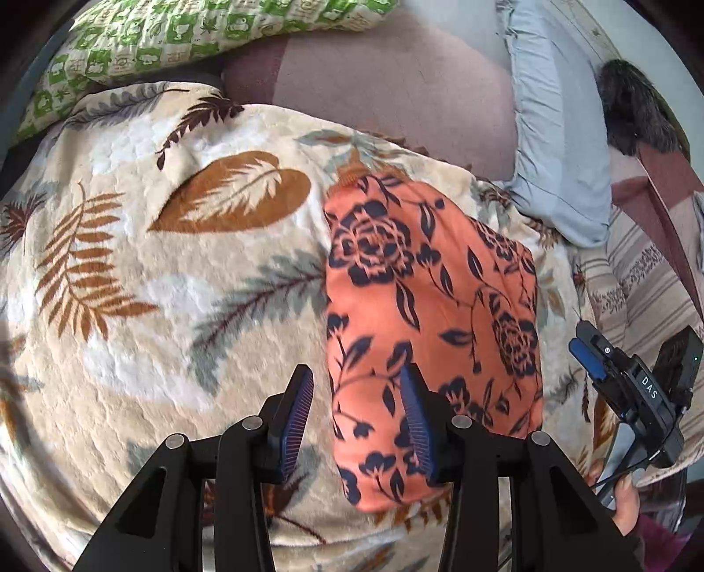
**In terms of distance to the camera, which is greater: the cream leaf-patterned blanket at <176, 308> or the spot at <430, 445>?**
cream leaf-patterned blanket at <176, 308>

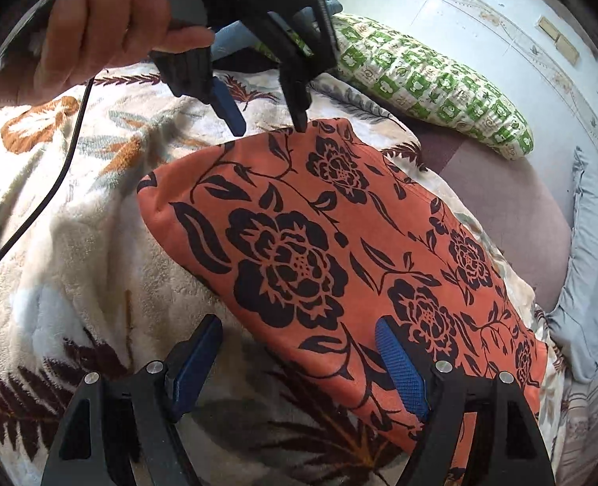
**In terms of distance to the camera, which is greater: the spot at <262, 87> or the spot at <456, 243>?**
spot at <262, 87>

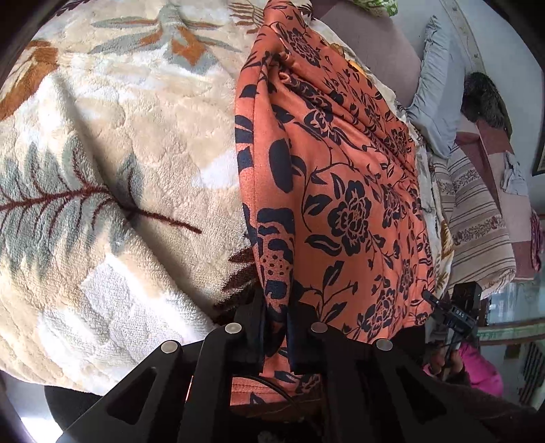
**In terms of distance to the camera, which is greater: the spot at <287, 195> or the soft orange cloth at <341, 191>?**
soft orange cloth at <341, 191>

